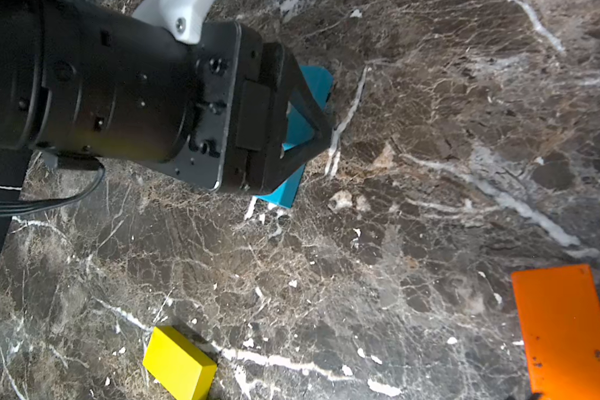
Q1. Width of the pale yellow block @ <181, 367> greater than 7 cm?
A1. no

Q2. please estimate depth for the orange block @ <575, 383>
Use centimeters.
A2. about 14.2 cm

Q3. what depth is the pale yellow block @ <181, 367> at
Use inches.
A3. about 10.2 in

